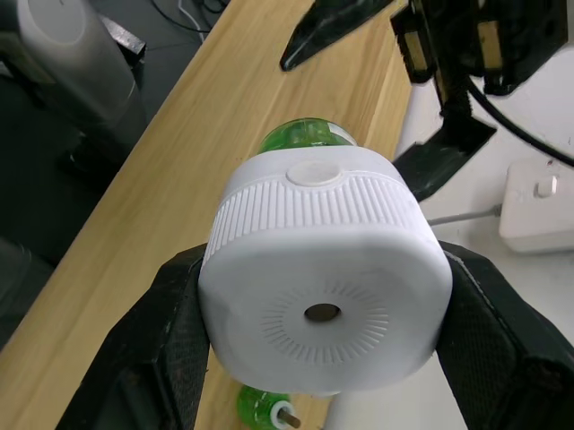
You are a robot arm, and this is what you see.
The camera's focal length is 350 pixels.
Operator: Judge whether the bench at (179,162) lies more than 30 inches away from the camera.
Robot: no
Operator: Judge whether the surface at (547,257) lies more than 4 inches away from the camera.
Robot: yes
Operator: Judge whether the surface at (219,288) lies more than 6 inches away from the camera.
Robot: no
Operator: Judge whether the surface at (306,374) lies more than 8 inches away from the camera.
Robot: no
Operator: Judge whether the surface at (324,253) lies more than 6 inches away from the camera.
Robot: no
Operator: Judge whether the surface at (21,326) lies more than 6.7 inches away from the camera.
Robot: yes
